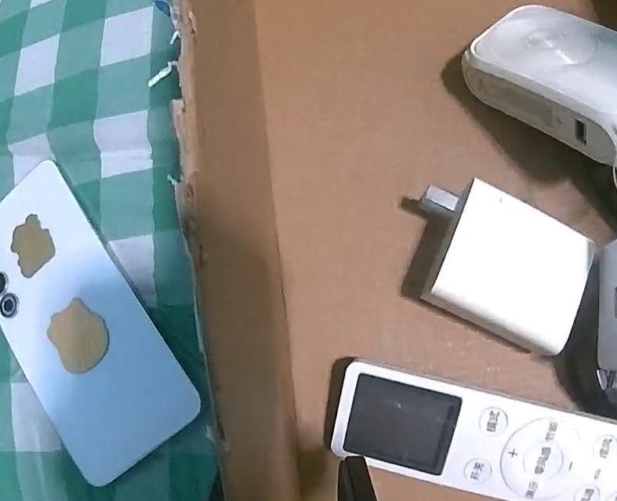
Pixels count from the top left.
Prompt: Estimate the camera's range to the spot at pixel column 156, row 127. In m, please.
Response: 0.214

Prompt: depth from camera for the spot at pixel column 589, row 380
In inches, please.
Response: 6.6

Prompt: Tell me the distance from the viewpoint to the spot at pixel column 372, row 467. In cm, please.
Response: 17.7

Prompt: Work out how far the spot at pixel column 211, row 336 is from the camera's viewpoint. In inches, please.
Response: 3.4

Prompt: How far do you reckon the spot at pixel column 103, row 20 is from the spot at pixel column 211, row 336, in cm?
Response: 22.5

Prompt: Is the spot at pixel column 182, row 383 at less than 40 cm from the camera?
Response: Yes.

